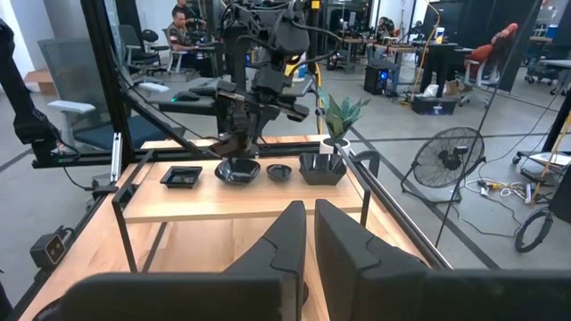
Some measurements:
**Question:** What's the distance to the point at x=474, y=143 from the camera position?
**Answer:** Approx. 1.92 metres

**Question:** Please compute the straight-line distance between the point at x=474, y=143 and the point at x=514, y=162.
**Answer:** Approx. 1.40 metres

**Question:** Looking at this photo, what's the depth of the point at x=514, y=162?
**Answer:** Approx. 2.86 metres

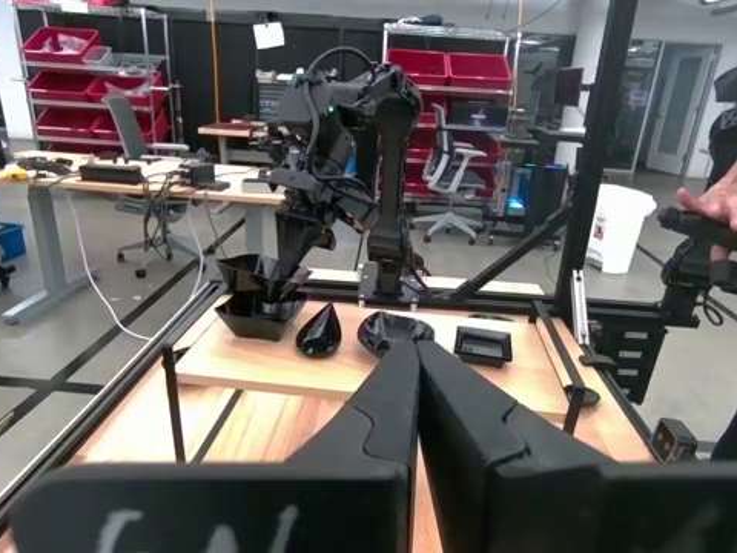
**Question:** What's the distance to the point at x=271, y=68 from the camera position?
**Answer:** Approx. 4.55 metres

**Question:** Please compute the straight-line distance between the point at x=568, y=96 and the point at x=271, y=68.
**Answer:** Approx. 2.59 metres

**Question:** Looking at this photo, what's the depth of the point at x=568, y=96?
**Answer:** Approx. 3.69 metres

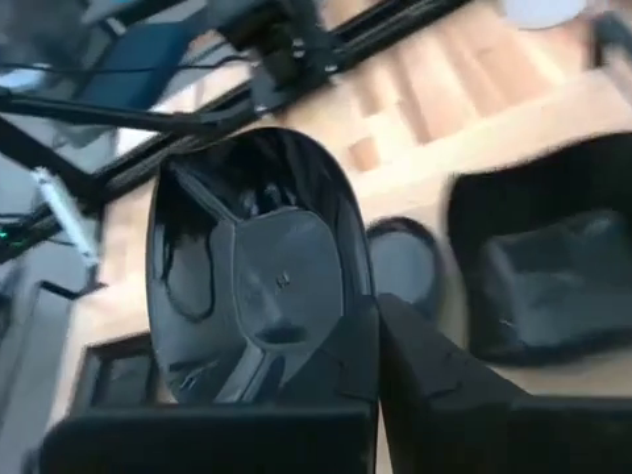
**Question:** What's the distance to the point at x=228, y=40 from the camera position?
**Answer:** Approx. 0.50 metres

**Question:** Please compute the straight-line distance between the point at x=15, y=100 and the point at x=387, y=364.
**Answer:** Approx. 0.62 metres

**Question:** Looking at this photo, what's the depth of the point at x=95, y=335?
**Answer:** Approx. 0.32 metres

